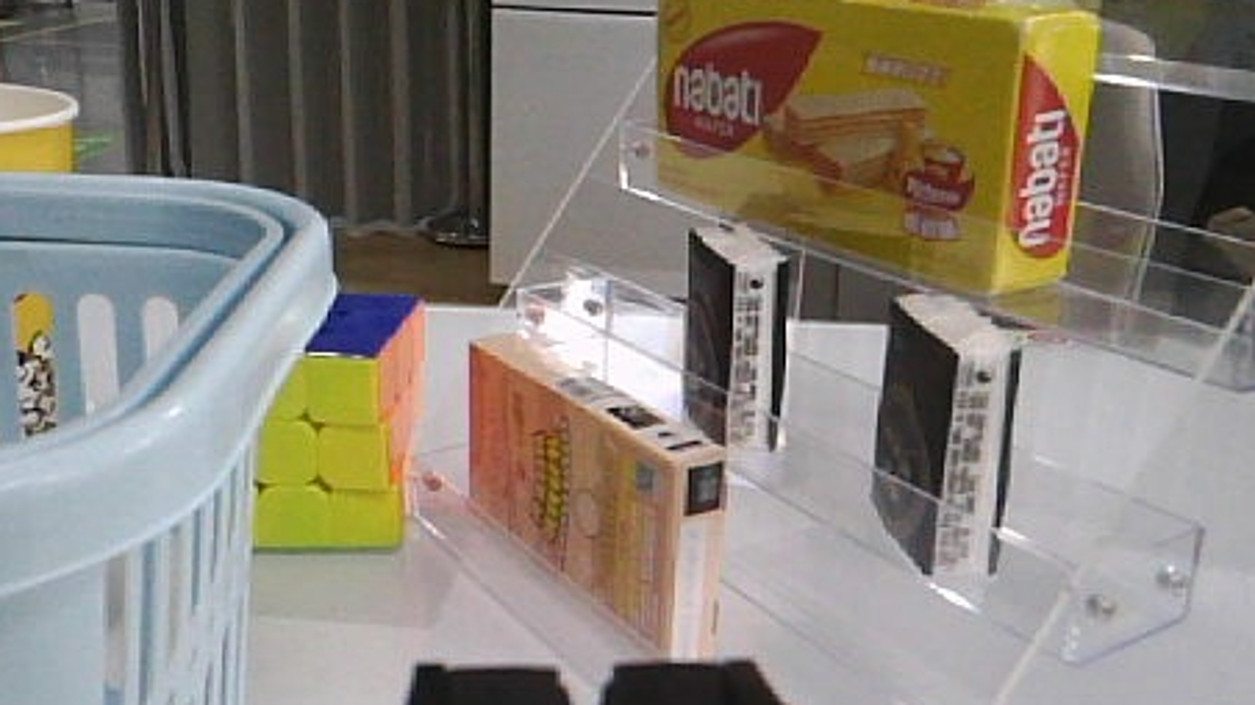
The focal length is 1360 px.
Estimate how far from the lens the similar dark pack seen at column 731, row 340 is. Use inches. 19.2
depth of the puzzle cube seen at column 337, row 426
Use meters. 0.560
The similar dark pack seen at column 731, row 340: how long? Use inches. 3.1
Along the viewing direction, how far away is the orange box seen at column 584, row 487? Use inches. 20.5
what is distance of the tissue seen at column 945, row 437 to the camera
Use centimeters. 40.5
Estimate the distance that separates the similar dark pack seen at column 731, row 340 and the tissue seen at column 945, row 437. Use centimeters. 10.4
